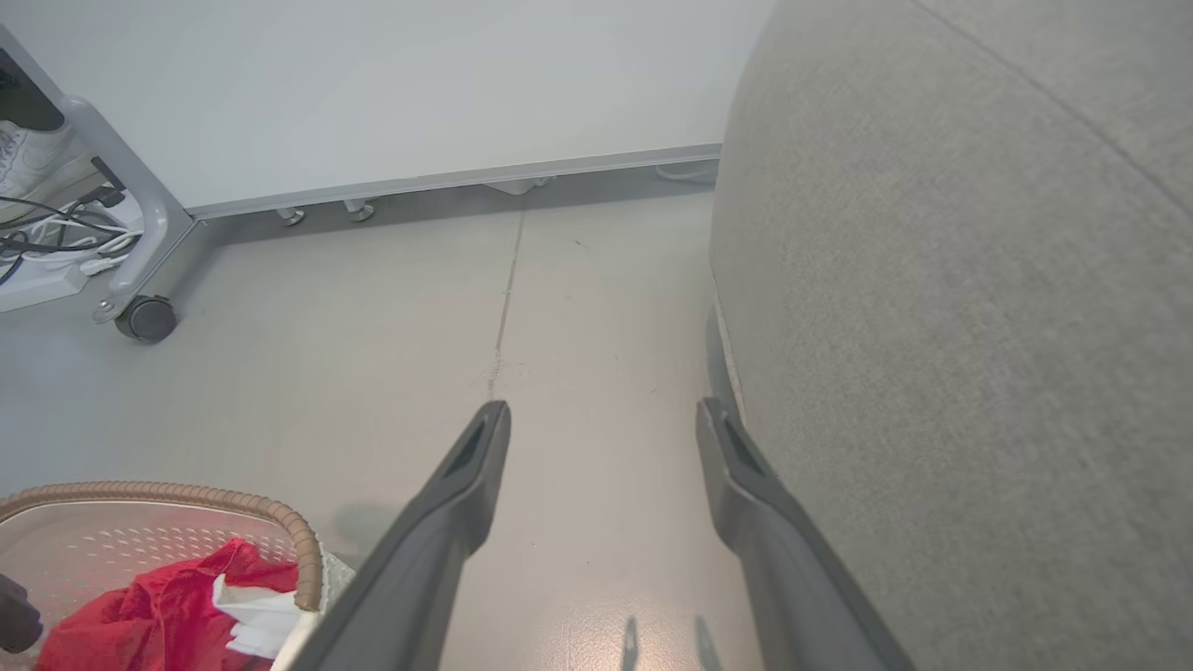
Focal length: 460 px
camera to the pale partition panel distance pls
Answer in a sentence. The camera depth at the pale partition panel is 49.8 centimetres.
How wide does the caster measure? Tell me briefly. The caster is roughly 6.0 centimetres across.
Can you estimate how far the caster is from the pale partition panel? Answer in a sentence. Going straight from the pale partition panel to the caster covers 39.0 centimetres.
